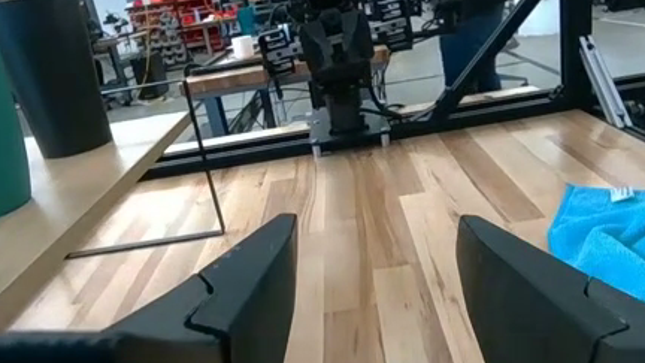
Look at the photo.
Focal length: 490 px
- nearer item, the surface at (85, 262) vs the surface at (450, 280): The surface at (450, 280).
- estimated 3D distance, the surface at (450, 280) to the surface at (272, 135): 504 mm.
- the surface at (353, 54) distance from viewpoint: 601 mm.
- the surface at (45, 29) depth value: 377 mm.
- farther target (the surface at (356, 172), the surface at (272, 135)): The surface at (272, 135).
- the surface at (166, 259) camera depth: 532 mm.
